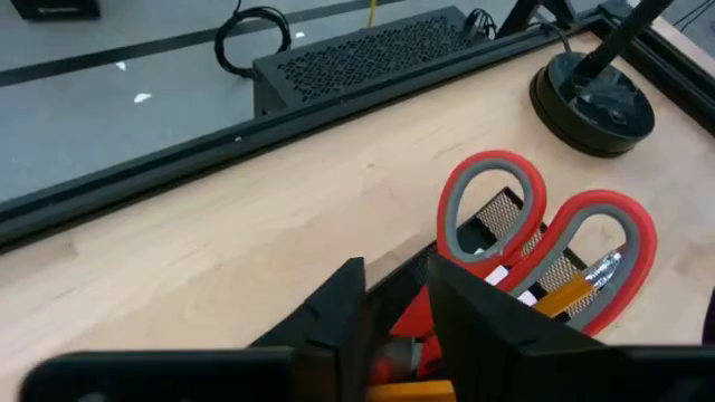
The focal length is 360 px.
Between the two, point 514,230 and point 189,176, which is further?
point 189,176

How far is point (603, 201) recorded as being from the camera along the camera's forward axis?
12.1cm

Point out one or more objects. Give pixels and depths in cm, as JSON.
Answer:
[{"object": "orange pencil", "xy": [559, 296], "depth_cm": 13.0}, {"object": "red-handled scissors", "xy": [555, 238], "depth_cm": 12.7}]

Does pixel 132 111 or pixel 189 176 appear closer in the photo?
pixel 189 176

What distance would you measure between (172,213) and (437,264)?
0.200 meters

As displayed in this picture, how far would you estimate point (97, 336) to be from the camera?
19.5 centimetres

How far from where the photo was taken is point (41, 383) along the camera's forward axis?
3.6cm

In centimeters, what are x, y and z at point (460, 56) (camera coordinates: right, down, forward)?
(10.2, -15.1, 36.5)

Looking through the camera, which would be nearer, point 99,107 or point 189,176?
point 189,176

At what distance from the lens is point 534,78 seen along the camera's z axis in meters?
0.394

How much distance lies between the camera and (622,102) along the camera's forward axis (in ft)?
1.222

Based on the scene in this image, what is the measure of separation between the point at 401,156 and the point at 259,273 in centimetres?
15.0

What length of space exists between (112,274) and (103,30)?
1712mm

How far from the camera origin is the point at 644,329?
27.7cm

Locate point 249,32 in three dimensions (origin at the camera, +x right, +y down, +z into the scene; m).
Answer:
(-0.500, -0.777, 1.625)

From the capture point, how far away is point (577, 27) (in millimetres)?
449

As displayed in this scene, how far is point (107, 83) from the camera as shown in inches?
52.72

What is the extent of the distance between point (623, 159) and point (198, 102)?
139.4 cm
